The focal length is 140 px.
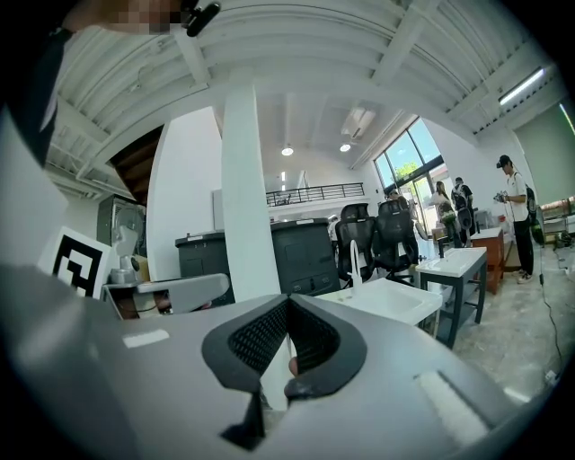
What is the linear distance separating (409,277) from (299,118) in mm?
5988

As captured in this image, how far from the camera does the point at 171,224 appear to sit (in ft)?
3.366

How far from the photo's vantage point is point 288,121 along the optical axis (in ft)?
15.302

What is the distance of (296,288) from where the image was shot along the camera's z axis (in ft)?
2.909

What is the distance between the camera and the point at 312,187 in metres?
6.447

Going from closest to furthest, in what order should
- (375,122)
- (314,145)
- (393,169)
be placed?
(375,122) → (393,169) → (314,145)

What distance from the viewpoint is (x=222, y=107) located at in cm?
301.2

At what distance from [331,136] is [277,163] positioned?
288.0 cm

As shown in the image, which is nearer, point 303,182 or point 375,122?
point 375,122

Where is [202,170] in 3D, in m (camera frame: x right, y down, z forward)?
(-1.296, -0.848, 1.735)

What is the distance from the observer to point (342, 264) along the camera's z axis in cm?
134.4

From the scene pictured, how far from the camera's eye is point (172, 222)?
3.420 feet

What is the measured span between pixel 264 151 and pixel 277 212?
10.280ft

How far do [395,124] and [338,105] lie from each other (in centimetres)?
231.3

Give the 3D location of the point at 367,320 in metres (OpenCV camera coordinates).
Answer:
(0.044, 0.052, 0.060)

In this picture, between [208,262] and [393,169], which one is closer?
[208,262]

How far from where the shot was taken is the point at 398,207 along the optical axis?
135.4 cm

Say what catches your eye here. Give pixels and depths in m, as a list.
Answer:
- sink counter (395, 298): 0.609 m
